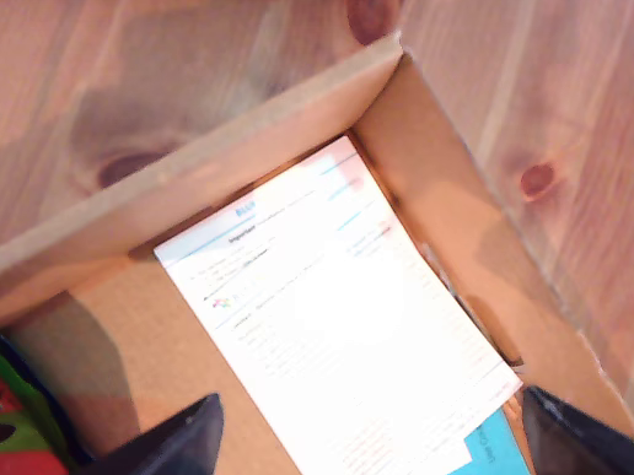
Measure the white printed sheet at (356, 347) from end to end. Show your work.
Physical size ≈ 12.1 cm
Edges: (252, 192), (442, 474)
Size in pixels = √((442 − 252)² + (474 − 192)²) = 340 px
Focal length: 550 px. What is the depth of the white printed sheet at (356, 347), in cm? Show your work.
Depth = focal length × physical size / size in pixels = 550 × 12.1 / 340 = 19.6 cm
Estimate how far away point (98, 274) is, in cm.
17.7
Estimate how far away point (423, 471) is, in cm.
20.2
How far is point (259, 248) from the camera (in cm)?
18.6
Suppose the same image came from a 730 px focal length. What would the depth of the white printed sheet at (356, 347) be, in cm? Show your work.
Depth = focal length × physical size / size in pixels = 730 × 12.1 / 340 = 26.0 cm
